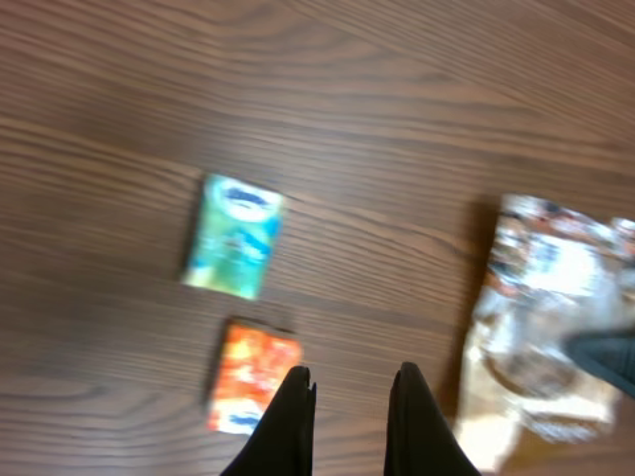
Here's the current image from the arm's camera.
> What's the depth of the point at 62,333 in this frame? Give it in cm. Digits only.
28.9
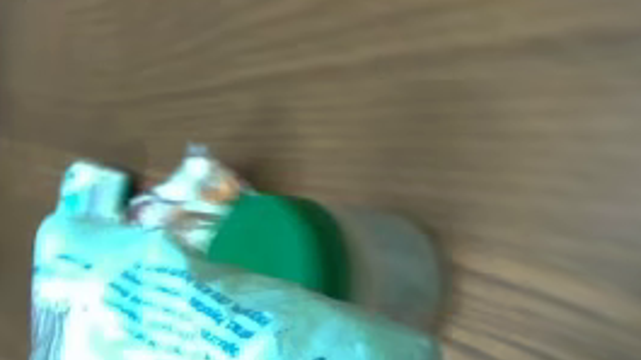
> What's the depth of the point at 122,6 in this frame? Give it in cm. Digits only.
56.1
